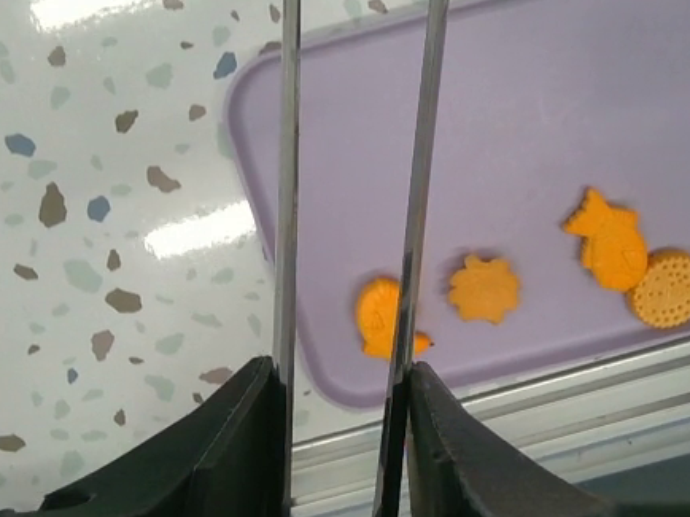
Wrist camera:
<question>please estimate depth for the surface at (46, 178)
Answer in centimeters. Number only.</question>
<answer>35.0</answer>
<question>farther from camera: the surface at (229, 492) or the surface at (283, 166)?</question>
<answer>surface at (283, 166)</answer>
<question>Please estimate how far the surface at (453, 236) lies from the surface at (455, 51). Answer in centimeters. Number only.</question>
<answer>10.2</answer>
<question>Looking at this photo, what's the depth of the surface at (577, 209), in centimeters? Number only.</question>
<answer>35.2</answer>
